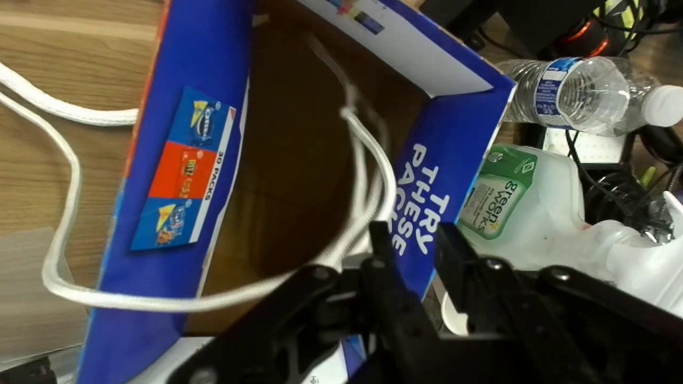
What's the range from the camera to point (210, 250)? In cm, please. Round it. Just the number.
26

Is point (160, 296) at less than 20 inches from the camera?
yes

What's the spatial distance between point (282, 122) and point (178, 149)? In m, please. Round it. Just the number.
0.22

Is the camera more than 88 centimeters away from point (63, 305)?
no

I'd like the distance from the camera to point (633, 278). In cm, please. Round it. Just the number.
27

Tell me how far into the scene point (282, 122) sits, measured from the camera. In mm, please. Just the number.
398

